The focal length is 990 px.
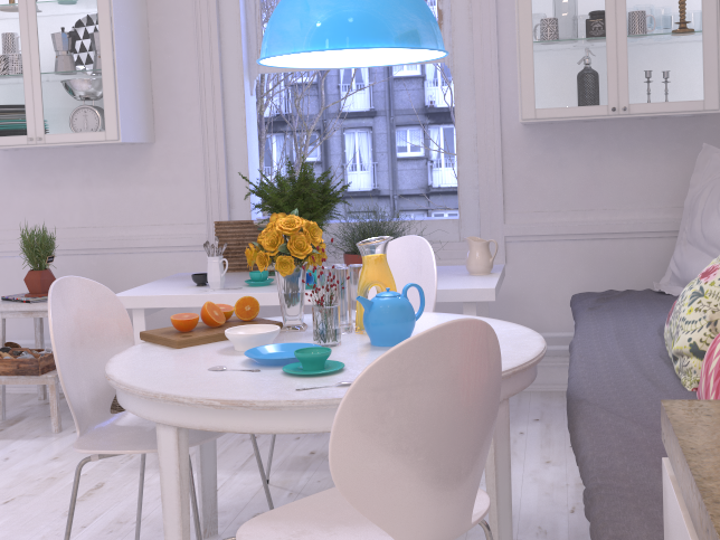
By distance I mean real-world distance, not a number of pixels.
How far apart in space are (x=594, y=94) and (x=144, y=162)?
221cm

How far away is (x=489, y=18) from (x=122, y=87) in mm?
1713

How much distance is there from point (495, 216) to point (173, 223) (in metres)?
1.59

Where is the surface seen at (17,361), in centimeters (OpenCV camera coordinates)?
(-146, 39, 429)

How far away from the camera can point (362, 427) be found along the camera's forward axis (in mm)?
1613

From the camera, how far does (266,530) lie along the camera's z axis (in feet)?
6.12

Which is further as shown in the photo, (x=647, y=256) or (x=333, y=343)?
(x=647, y=256)

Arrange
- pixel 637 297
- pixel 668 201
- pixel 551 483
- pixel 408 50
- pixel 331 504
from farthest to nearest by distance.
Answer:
pixel 668 201, pixel 637 297, pixel 551 483, pixel 408 50, pixel 331 504

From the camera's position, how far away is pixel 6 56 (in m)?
4.56

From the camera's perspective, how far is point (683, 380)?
8.41ft

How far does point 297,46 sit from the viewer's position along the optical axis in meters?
2.68

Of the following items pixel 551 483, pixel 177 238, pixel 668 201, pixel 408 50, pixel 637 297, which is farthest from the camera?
pixel 177 238

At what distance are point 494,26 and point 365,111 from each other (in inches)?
142

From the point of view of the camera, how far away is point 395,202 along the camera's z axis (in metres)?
8.08

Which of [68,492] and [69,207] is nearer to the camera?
[68,492]

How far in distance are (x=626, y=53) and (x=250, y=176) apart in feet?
6.22

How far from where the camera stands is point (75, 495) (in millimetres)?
2475

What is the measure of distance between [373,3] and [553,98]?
165cm

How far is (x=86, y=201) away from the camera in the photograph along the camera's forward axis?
16.4 ft

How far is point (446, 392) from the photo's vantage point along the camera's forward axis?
1.68 m

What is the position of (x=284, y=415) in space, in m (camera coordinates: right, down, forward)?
(-0.16, 0.30, 2.10)

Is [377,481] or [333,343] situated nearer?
[377,481]

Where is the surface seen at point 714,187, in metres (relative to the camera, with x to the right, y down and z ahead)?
(1.49, -0.35, 4.10)
